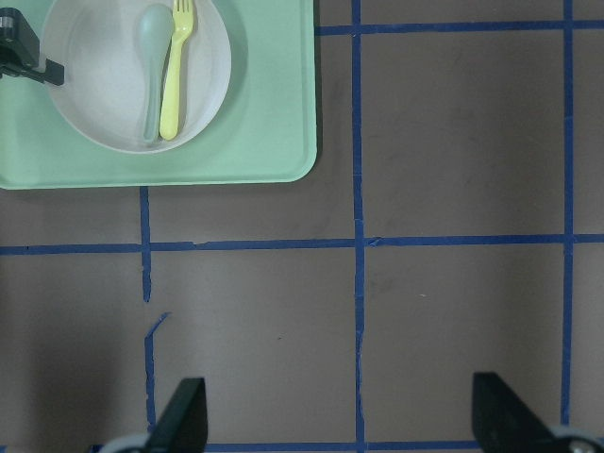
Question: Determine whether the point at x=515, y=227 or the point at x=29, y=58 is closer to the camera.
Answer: point at x=29, y=58

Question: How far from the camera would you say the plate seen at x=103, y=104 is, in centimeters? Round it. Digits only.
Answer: 49

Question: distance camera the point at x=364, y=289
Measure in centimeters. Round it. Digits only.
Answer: 50

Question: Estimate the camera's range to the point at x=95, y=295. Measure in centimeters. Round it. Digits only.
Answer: 51

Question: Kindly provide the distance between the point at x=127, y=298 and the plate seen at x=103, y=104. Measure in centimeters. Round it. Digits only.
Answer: 22

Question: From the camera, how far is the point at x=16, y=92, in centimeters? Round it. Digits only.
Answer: 49

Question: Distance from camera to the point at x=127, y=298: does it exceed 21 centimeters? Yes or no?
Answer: yes

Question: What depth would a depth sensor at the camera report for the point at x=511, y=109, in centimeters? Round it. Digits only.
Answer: 49

